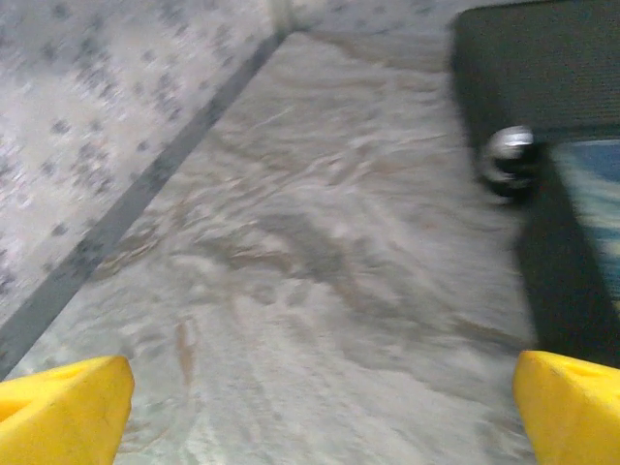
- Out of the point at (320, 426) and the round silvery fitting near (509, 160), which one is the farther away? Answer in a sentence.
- The round silvery fitting near (509, 160) is more distant.
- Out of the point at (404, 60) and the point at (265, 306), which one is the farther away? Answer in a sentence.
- The point at (404, 60) is more distant.
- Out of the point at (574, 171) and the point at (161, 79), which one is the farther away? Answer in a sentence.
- The point at (161, 79) is more distant.
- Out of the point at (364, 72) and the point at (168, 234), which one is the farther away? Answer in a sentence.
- The point at (364, 72) is more distant.
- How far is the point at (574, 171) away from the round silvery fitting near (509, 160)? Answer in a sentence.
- The distance is about 2.4 inches.
